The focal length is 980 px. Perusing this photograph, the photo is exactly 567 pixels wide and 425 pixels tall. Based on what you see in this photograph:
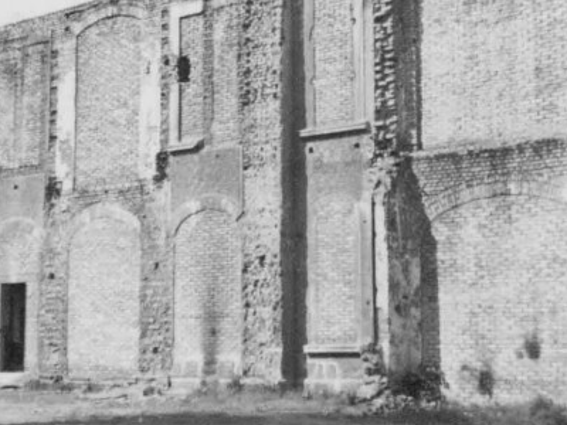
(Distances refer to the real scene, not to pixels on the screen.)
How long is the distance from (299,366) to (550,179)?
541cm

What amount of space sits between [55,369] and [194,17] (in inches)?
298

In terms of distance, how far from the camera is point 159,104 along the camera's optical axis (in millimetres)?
18930

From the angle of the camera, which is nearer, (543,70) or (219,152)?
(543,70)

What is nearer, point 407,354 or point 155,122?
point 407,354

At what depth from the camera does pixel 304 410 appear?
48.5 feet

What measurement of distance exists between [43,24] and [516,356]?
501 inches

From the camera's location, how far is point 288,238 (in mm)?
16733

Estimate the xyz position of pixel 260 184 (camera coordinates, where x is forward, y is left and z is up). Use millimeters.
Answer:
(17113, 404, 484)

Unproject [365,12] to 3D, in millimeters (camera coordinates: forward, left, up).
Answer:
(16196, -1357, 3340)

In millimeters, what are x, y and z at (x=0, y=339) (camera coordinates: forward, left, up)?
(21266, 6014, -2698)

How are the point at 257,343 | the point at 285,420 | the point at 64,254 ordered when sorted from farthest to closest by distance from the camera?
1. the point at 64,254
2. the point at 257,343
3. the point at 285,420

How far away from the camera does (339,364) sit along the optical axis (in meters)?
15.9

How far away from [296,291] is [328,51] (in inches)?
163

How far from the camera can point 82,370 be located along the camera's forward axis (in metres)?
19.6

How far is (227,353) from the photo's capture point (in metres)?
17.3

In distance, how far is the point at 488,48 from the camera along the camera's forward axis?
1491cm

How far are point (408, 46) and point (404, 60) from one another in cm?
24

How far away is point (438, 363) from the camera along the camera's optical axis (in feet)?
49.1

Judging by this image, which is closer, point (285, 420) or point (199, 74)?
point (285, 420)

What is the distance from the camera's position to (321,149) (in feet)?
54.5

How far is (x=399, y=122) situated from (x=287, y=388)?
4.80 metres

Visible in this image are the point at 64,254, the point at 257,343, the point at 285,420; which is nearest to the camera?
the point at 285,420
